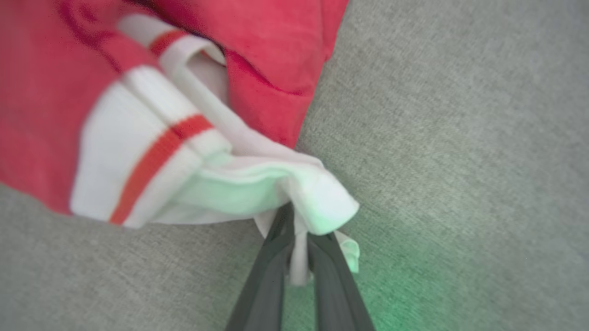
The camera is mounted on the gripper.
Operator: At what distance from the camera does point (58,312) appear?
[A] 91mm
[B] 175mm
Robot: A
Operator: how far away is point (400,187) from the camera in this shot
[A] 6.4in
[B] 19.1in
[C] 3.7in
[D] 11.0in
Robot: C
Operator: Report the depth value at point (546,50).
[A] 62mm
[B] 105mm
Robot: B
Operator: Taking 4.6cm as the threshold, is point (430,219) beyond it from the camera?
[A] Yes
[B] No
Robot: A
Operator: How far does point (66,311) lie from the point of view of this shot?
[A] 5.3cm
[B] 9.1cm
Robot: B
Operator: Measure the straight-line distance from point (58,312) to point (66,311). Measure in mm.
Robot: 5mm
